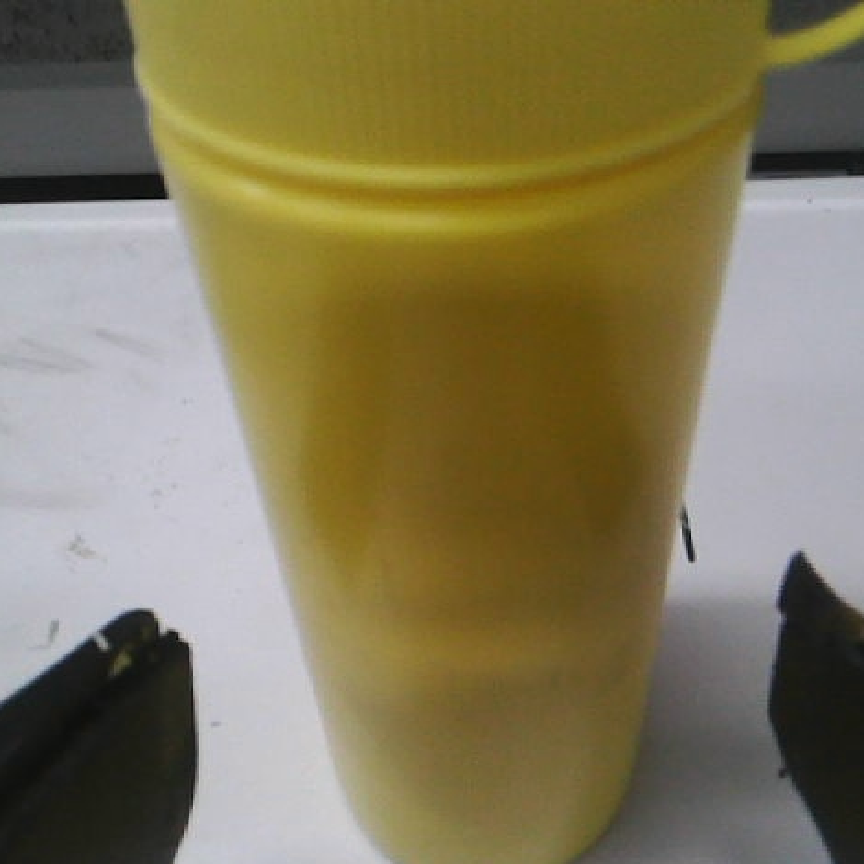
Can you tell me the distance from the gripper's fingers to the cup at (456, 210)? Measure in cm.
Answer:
6.5cm
